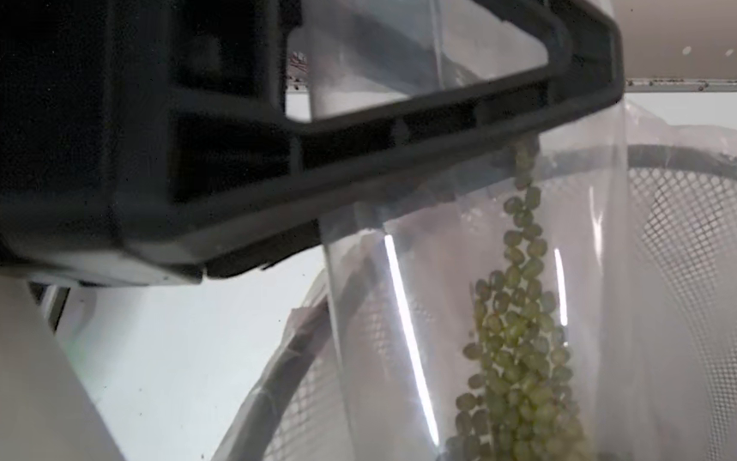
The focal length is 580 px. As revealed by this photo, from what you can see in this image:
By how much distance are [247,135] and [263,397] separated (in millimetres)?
92

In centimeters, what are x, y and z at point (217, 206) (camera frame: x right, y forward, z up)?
(-1.6, 7.5, 0.2)

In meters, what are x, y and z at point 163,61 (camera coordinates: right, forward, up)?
(-0.020, 0.073, 0.017)

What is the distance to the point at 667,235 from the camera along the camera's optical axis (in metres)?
0.193

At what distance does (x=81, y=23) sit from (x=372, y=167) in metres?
0.033

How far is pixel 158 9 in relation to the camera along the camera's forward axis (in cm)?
7.4

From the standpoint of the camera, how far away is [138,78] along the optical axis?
0.073 meters

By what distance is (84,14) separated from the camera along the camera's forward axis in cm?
7.4

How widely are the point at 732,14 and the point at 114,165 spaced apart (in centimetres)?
64.0

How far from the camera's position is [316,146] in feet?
0.266

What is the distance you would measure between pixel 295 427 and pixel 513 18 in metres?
0.104

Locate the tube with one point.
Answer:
(405, 361)

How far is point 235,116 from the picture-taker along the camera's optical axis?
7.6 cm

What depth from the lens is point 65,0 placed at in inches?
2.93

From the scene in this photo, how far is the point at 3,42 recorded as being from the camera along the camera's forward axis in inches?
2.87
